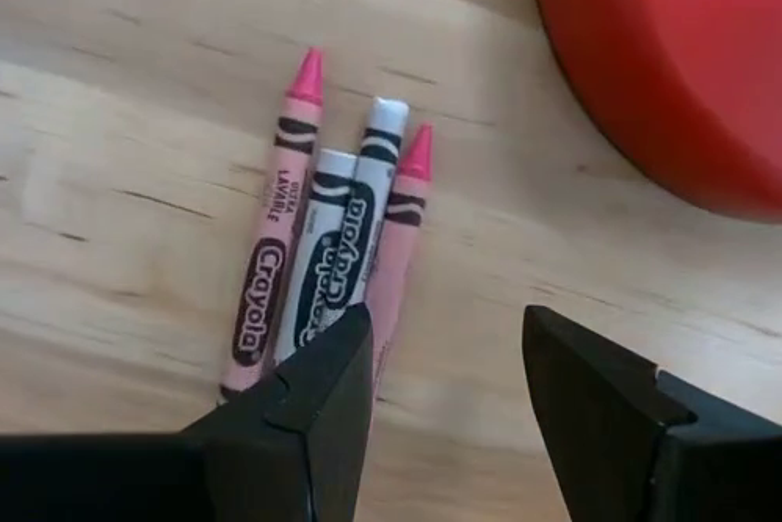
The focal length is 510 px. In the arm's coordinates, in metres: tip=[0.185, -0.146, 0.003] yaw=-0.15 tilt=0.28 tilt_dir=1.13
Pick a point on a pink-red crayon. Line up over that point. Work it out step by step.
Pink-red crayon: pixel (298, 123)
Where the gripper would land: (445, 309)
Gap right in the picture ~ -0.034 m
Gap up in the picture ~ 0.043 m
Picture right, in the arm's axes = (cos(yaw), sin(yaw)) = (cos(-0.15), sin(-0.15)) = (0.989, -0.149)
Picture up, in the arm's axes = (-sin(yaw), cos(yaw)) = (0.149, 0.989)
Move = gap right * picture right + gap up * picture up = -0.034 * (0.989, -0.149) + 0.043 * (0.149, 0.989) = (-0.027, 0.048) m
Goal = tip + move = (0.185, -0.146) + (-0.027, 0.048) = (0.158, -0.098) m
Length of the move = sqrt((-0.027)**2 + 0.048**2) = 0.055 m
Lined up before moving (within 0.02 m)? 0.055 >= 0.02, so no
